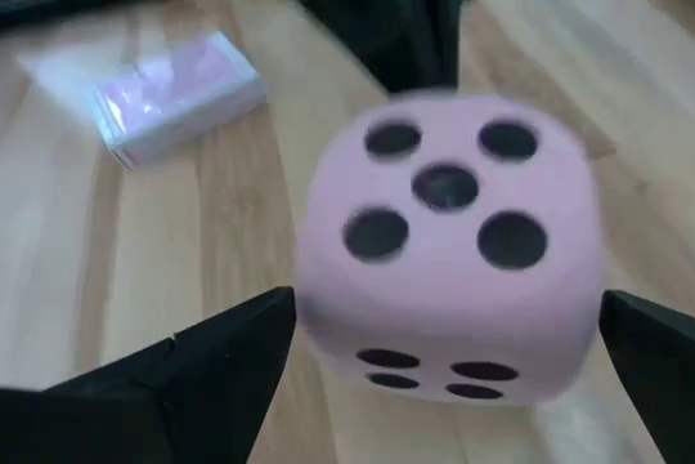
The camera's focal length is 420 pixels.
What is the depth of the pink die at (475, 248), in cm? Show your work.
Real span ~ 7.5 cm
Opposite edges: (301, 233), (603, 260)
Apparent span = sqrt((603 - 301)**2 + (260 - 233)**2) = 303 px
Distance from the camera = focal length * real span / apparent span = 420 * 7.5 / 303 = 10.4 cm
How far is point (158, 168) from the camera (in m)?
0.237
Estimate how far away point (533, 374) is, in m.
0.105
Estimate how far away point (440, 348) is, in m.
0.098
